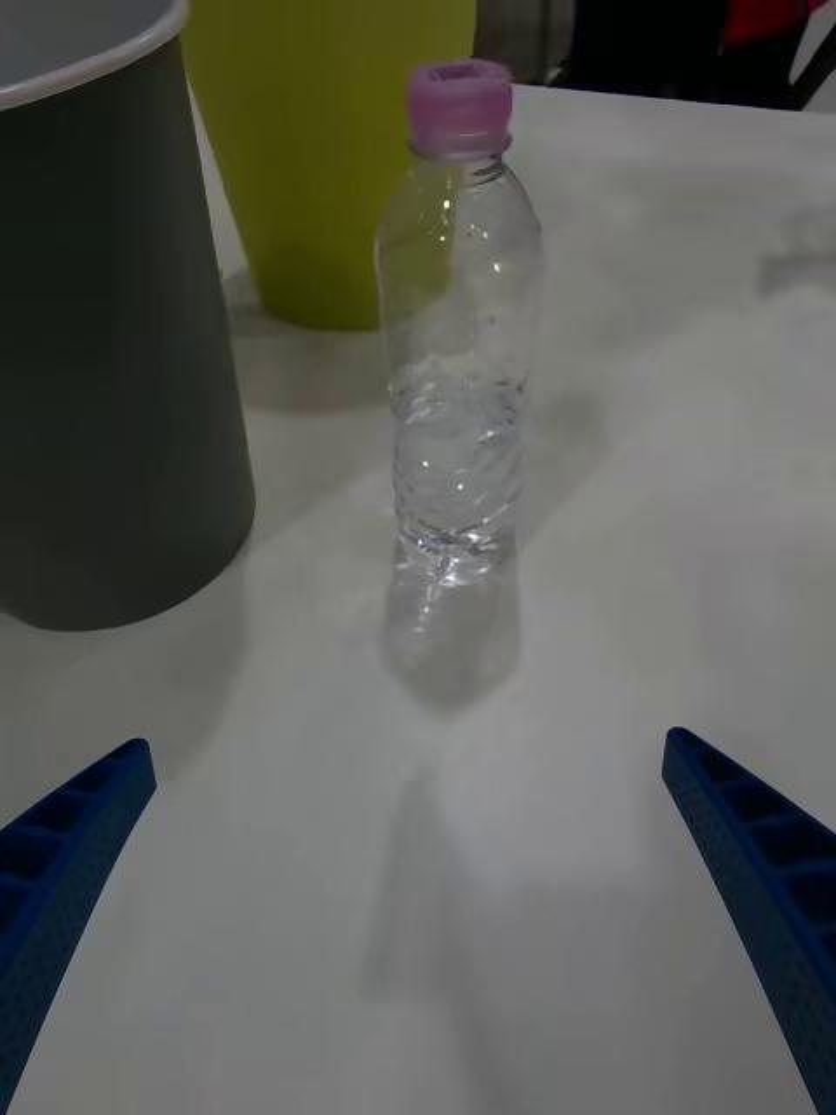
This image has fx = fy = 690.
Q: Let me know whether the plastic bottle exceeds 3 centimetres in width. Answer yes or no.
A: yes
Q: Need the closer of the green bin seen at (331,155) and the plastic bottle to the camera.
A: the plastic bottle
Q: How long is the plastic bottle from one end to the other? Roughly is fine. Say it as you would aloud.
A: twenty-two centimetres
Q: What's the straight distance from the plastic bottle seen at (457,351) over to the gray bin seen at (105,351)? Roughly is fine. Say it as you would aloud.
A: twelve centimetres
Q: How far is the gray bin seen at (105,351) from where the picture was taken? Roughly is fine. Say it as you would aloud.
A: twenty-three centimetres
